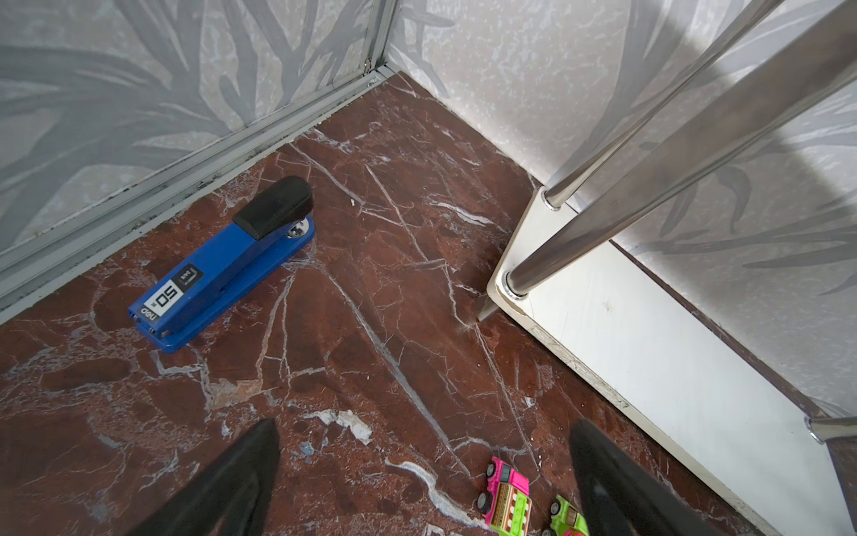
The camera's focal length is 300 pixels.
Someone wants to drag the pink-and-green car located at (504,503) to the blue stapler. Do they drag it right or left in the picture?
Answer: left
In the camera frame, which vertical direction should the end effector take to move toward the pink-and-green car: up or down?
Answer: down
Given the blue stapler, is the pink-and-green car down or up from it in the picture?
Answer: down
